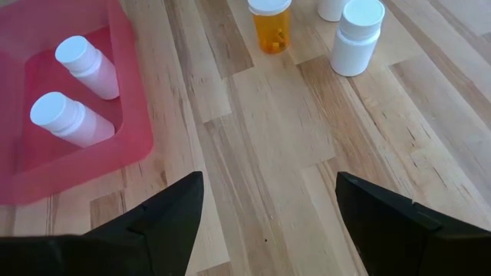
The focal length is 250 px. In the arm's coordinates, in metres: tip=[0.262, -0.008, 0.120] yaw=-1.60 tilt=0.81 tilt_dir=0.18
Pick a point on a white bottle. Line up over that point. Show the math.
White bottle: pixel (364, 12)
Where the gripper would land: (291, 218)
Offset right in the picture ≈ 0.077 m
Offset up in the picture ≈ 0.162 m
Picture right, in the arm's axes = (cos(yaw), sin(yaw)) = (cos(-1.60), sin(-1.60)) = (-0.029, -1.000)
Picture up, in the arm's axes = (-sin(yaw), cos(yaw)) = (1.000, -0.029)
Move = offset right × picture right + offset up × picture up = 0.077 × (-0.029, -1.000) + 0.162 × (1.000, -0.029) = (0.160, -0.082) m
Target = tip + move = (0.262, -0.008) + (0.160, -0.082) = (0.422, -0.090) m
Length of the move = √(0.160² + (-0.082)²) = 0.180 m
Lined up already (within 0.02 m)? 0.180 ≥ 0.02, so no
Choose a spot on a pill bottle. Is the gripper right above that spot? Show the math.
Pill bottle: pixel (60, 114)
Where the gripper would land: (291, 218)
Offset right in the picture ≈ -0.199 m
Offset up in the picture ≈ 0.084 m
Picture right, in the arm's axes = (cos(yaw), sin(yaw)) = (cos(-1.60), sin(-1.60)) = (-0.029, -1.000)
Picture up, in the arm's axes = (-sin(yaw), cos(yaw)) = (1.000, -0.029)
Move = offset right × picture right + offset up × picture up = -0.199 × (-0.029, -1.000) + 0.084 × (1.000, -0.029) = (0.090, 0.197) m
Target = tip + move = (0.262, -0.008) + (0.090, 0.197) = (0.352, 0.189) m
Length of the move = √(0.090² + 0.197²) = 0.217 m
Lined up (within 0.02 m)? 0.217 ≥ 0.02, so no
